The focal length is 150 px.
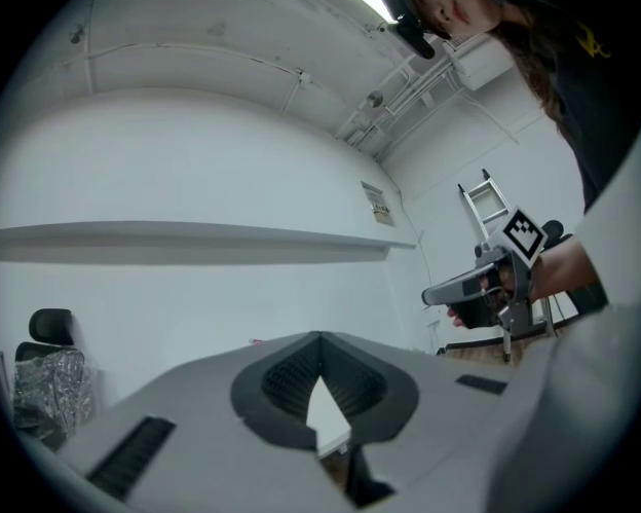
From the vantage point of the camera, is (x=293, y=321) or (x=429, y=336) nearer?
(x=293, y=321)

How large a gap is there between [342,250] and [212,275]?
3.100 feet

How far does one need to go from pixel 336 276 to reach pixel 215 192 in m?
0.937

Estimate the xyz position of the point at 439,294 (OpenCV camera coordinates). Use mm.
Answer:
(148, 48, 163)

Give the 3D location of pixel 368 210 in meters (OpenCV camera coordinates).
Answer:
(0.466, -0.453, 1.445)

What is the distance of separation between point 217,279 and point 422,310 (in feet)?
6.373

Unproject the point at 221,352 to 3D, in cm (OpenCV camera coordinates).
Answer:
(-47.4, 45.8, 60.0)

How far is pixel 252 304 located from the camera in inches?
30.07

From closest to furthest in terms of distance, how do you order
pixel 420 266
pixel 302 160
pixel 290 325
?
1. pixel 290 325
2. pixel 302 160
3. pixel 420 266

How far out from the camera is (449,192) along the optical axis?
5.089 ft

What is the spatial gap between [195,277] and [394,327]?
1578mm

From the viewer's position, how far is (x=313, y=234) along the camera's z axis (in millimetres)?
994

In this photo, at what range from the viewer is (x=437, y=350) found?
4.596 ft

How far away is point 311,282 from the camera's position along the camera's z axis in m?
1.008

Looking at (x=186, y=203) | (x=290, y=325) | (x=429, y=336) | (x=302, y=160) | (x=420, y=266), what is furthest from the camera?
(x=420, y=266)

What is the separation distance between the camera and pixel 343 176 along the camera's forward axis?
145.6 centimetres

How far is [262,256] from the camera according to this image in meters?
0.889

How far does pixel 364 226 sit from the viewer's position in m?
1.286

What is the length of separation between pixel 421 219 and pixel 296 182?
1.730 meters

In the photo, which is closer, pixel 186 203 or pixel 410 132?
pixel 186 203

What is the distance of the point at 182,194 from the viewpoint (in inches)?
23.06

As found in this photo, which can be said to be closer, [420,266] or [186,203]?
[186,203]

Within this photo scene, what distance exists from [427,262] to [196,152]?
8.092ft
